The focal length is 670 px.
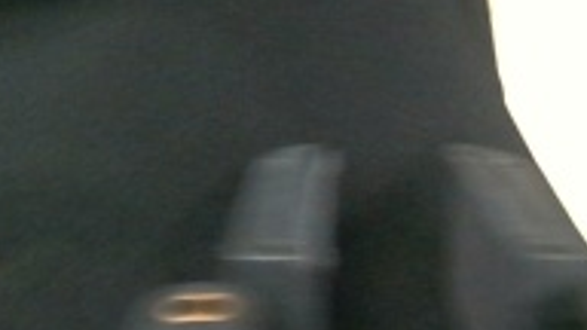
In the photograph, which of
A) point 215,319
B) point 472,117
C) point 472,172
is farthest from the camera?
point 472,117

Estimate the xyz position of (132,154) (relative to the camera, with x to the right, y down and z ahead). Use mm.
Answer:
(-24, -2, 102)

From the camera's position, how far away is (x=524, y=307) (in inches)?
2.98

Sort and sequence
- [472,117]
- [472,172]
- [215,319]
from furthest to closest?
[472,117], [472,172], [215,319]

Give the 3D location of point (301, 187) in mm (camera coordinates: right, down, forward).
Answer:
(1, 3, 92)

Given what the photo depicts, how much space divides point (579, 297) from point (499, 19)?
0.090 meters

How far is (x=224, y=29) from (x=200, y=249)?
0.047 metres

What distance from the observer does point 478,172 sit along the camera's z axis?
92mm

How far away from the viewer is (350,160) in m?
0.109

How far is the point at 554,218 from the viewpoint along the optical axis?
0.082 metres

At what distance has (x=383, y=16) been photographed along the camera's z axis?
0.400 ft

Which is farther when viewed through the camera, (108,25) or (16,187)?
(108,25)

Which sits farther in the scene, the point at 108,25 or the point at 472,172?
the point at 108,25

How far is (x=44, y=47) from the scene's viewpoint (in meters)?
0.118

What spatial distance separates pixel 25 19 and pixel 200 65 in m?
0.035

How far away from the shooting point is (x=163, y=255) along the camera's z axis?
9.5cm

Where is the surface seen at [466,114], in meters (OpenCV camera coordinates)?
(0.030, -0.009, 0.113)

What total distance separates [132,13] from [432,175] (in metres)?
0.063

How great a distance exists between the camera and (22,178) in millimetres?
97

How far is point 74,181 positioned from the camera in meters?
0.097

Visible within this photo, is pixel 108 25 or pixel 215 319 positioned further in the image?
pixel 108 25

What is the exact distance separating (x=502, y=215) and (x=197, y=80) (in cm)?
5.8
